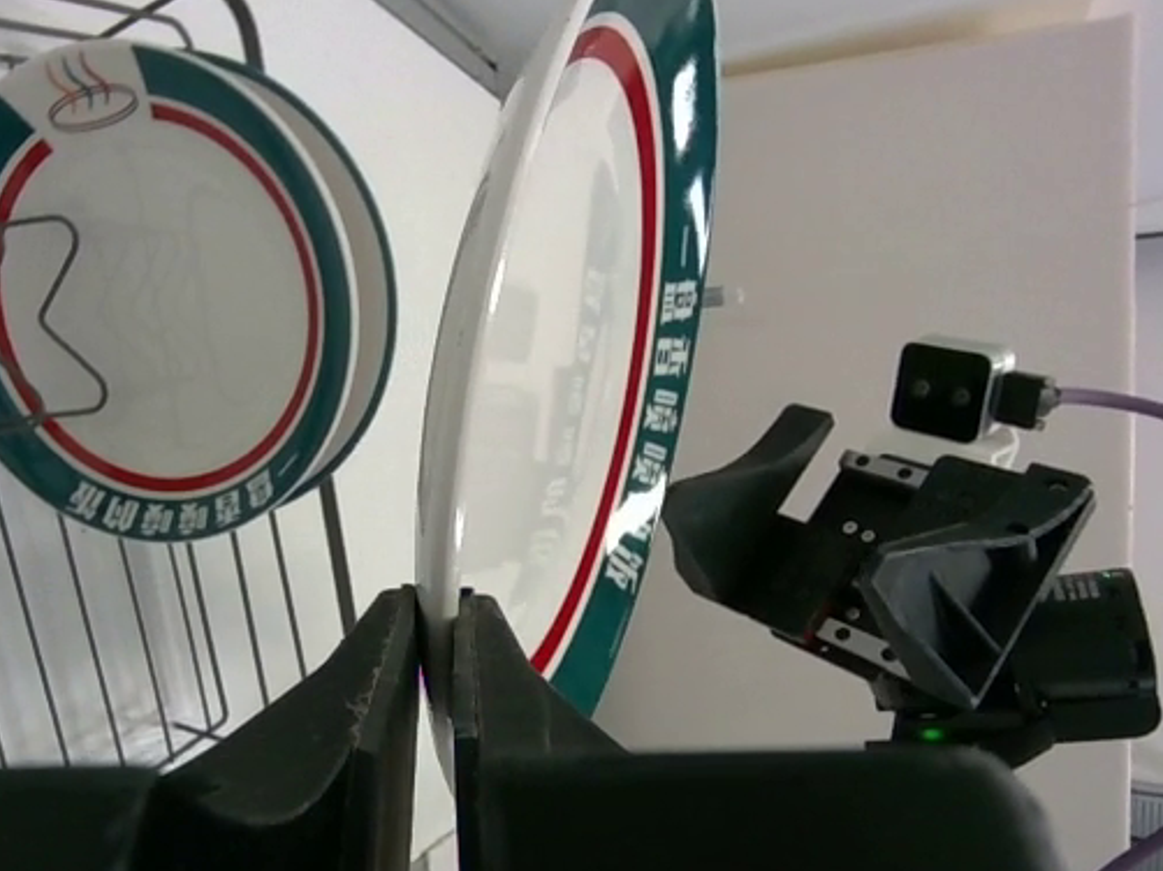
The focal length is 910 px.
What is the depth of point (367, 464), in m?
0.696
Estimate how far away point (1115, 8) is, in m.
0.833
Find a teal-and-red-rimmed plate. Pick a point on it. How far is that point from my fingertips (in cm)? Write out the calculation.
Where the fingertips would meet: at (438, 605), depth ≈ 14.9 cm
Teal-and-red-rimmed plate: at (149, 339), depth ≈ 37.4 cm
Ahead = object depth − fingertip depth = 37.4 − 14.9 = 22.5 cm
Right of the fingertips ≈ -13.0 cm
Down from the fingertips ≈ -8.2 cm
Total distance = √(ahead² + right² + down²) = √(22.5² + (-13.0)² + (-8.2)²) = 27.2 cm
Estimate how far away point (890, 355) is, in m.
0.926
